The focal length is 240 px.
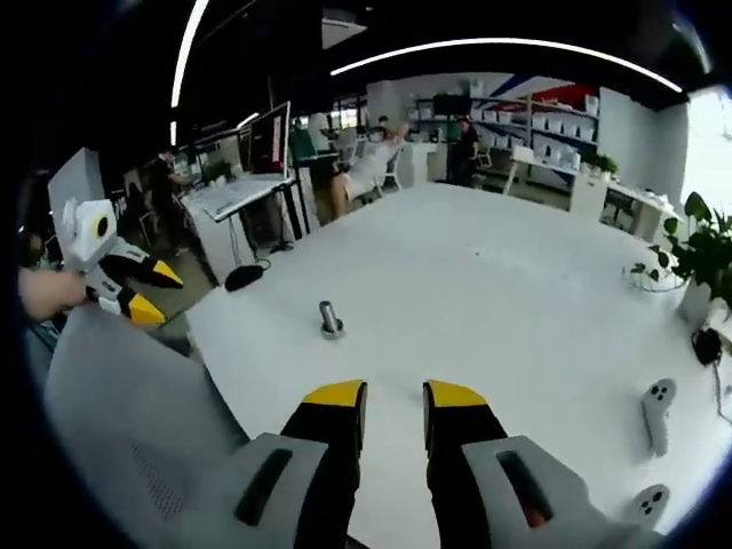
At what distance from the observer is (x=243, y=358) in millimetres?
342

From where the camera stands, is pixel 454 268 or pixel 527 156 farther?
pixel 527 156

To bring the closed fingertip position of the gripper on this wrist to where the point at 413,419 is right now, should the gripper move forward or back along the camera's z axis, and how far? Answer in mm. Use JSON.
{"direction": "forward", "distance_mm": 126}

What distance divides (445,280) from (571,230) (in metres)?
0.573

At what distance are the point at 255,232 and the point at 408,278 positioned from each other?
2.383 metres

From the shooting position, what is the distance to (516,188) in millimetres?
3799

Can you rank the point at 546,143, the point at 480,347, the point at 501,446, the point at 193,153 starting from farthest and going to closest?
the point at 546,143 > the point at 193,153 > the point at 480,347 > the point at 501,446

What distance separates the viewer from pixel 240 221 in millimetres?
1856

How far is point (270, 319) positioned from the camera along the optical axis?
0.419 metres

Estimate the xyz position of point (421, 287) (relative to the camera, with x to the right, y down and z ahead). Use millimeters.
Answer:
(74, 23, 464)

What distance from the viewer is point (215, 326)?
40.7 centimetres

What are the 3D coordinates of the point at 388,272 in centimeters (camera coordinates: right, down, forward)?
(1.1, -0.7, 51.4)

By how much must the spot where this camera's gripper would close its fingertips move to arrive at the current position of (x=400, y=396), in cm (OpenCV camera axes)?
(1.1, 9.8, 15.4)

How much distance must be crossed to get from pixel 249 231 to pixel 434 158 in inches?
115.53

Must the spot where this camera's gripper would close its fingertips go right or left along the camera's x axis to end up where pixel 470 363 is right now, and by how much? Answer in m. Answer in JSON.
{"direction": "right", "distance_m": 0.112}

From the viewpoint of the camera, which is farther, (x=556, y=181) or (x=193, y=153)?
(x=556, y=181)

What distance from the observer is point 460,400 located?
0.086 meters

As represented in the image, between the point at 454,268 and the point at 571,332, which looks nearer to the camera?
the point at 571,332

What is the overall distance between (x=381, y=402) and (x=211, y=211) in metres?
0.719

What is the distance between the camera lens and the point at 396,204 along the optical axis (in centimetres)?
88.9

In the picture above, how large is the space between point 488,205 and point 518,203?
165 mm

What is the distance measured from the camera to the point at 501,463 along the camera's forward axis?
4.9 cm

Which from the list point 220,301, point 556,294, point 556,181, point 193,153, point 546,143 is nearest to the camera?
point 556,294

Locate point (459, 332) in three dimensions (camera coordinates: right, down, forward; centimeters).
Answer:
(12.0, 8.9, 36.2)

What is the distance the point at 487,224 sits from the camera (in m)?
0.686

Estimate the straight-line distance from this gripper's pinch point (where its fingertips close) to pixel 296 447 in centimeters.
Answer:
8.7

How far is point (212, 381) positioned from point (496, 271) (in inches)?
23.72
